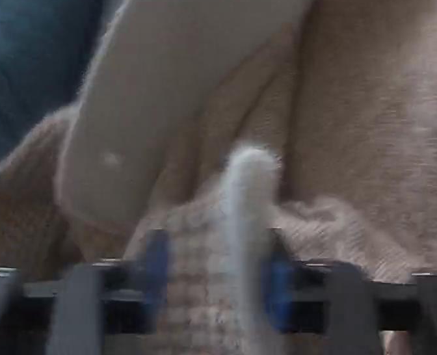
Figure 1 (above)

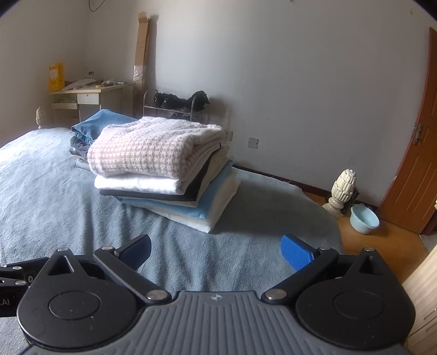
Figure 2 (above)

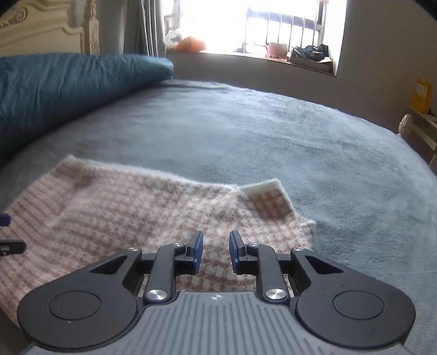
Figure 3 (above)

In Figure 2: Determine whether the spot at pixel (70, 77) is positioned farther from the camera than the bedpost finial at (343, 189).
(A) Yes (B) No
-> (A) Yes
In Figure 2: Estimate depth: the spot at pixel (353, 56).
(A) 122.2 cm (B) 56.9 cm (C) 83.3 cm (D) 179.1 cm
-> (D) 179.1 cm
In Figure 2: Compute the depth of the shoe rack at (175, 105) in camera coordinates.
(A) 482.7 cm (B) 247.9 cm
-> (B) 247.9 cm
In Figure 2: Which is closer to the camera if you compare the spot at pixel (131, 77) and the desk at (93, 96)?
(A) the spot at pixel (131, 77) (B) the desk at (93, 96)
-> (B) the desk at (93, 96)
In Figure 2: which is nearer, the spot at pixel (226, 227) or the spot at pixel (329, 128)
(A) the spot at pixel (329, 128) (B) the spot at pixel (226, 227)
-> (B) the spot at pixel (226, 227)
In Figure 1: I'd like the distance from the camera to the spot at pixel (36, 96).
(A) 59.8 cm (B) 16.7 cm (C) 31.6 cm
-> (A) 59.8 cm
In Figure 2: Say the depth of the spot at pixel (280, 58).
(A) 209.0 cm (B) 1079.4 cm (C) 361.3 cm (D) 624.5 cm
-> (A) 209.0 cm
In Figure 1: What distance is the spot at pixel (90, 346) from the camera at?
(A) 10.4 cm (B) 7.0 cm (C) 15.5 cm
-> (B) 7.0 cm
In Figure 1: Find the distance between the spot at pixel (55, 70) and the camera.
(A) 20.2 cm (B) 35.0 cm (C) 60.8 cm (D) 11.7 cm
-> (C) 60.8 cm
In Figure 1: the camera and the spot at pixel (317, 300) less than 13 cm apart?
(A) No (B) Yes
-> (B) Yes
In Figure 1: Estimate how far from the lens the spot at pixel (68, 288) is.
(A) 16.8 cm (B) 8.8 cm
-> (B) 8.8 cm
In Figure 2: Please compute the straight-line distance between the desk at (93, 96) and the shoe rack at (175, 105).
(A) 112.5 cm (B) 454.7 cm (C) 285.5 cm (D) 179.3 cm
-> (A) 112.5 cm
